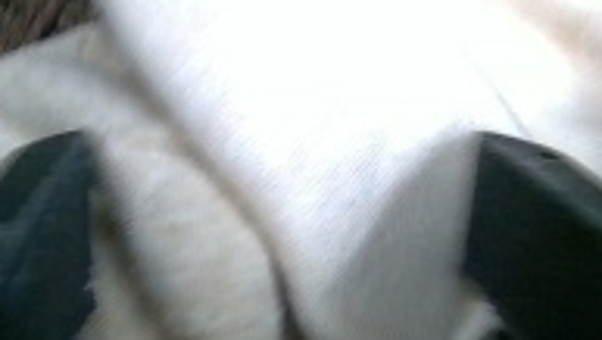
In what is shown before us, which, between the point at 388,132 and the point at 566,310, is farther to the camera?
the point at 388,132

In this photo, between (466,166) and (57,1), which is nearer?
(466,166)

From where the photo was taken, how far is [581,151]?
11.3 centimetres

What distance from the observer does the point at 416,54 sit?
0.108m

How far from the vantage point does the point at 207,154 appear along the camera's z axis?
101mm

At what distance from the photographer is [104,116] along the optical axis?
10.7cm

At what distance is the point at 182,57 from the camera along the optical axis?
10.3 centimetres

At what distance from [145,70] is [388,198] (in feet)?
0.139

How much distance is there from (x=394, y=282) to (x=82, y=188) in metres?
0.047

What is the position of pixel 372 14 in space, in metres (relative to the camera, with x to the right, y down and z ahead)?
(0.011, -0.025, 0.110)

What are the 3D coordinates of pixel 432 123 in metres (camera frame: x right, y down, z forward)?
(0.019, -0.007, 0.104)

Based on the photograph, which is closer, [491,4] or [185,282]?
[185,282]

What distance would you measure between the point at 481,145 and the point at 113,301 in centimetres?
5.8

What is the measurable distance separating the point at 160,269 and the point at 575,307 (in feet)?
0.178

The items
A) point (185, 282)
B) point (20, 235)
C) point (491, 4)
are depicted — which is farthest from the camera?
point (491, 4)

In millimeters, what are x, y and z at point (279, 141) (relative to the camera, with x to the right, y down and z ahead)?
(-4, -4, 100)

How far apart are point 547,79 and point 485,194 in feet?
0.100

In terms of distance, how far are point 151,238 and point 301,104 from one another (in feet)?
0.098

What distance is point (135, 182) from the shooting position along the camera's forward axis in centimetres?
10.3

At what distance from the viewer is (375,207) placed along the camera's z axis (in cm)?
10.0

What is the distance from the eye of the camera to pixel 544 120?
0.375 ft

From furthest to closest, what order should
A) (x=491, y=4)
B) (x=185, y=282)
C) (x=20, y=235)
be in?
(x=491, y=4), (x=185, y=282), (x=20, y=235)

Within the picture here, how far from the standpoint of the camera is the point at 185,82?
0.102m
